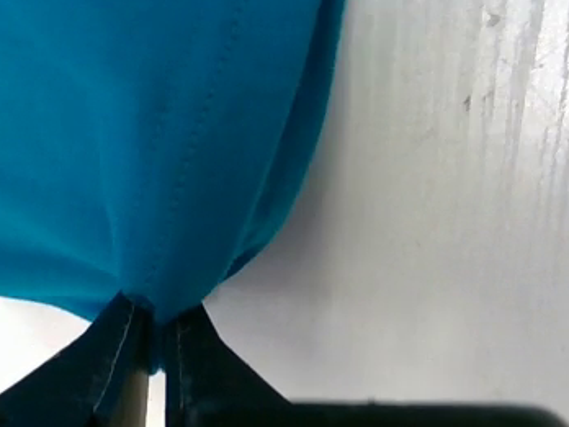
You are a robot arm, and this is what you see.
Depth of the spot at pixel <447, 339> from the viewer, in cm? 15.3
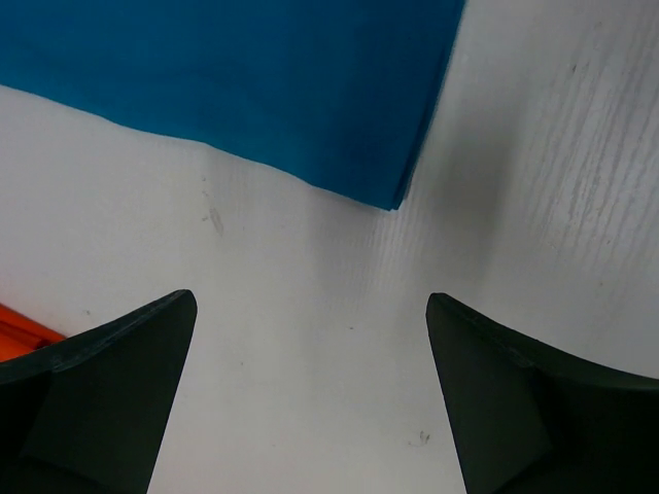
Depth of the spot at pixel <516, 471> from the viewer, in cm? 8.1
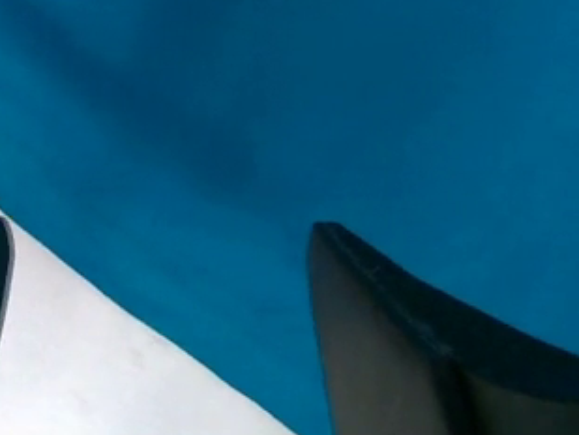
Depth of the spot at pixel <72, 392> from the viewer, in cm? 26.1
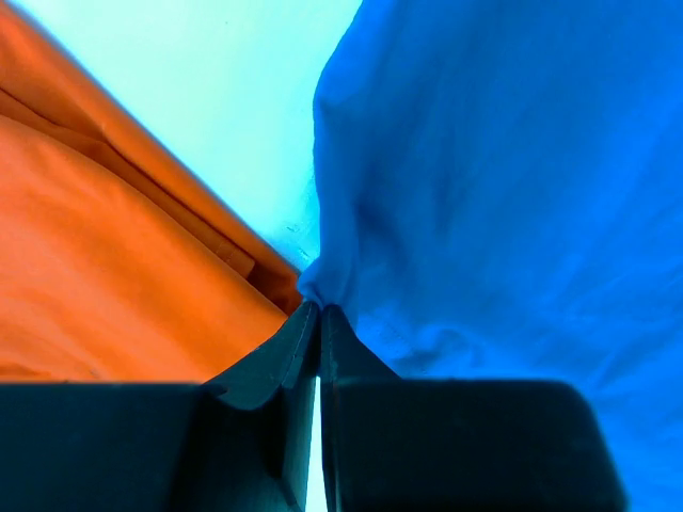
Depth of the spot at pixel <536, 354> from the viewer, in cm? 17.5
